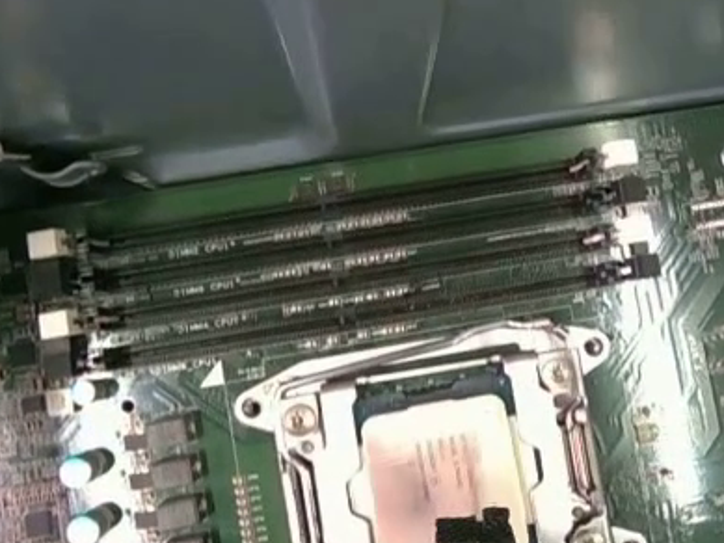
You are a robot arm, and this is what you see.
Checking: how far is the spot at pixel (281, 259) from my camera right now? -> 20.2 cm
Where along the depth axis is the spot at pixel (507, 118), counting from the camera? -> 19.7 cm
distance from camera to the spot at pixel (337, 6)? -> 11.5 cm
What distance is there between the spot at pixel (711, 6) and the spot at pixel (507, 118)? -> 6.8 cm
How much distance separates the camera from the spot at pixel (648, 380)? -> 20.0 cm
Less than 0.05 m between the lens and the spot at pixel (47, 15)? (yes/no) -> No
